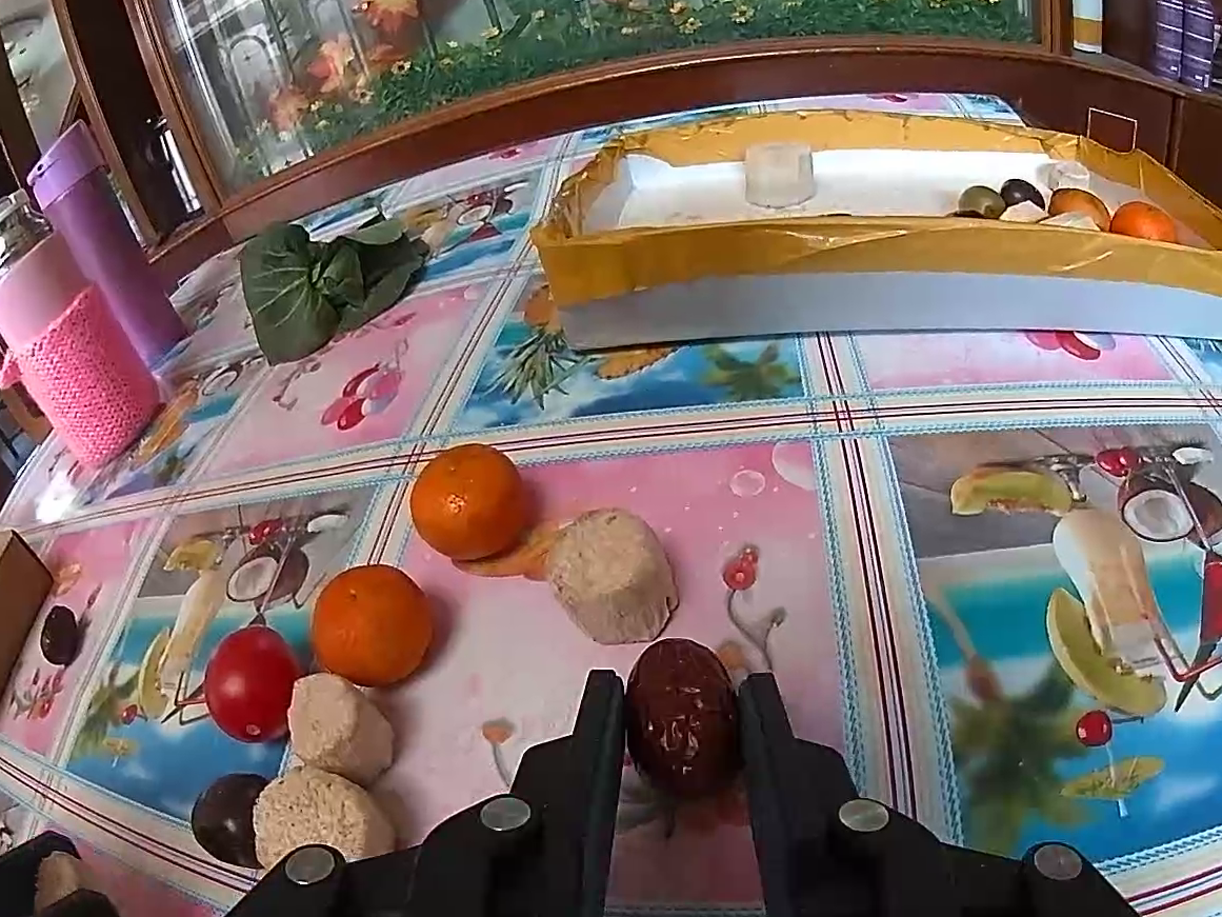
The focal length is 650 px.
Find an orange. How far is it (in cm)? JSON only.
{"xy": [469, 504], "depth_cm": 16.4}
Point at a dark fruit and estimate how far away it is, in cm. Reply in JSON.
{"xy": [223, 828], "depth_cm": 11.4}
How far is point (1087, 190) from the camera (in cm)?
27.5
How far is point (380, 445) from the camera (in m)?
0.228
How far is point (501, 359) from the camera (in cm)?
25.3
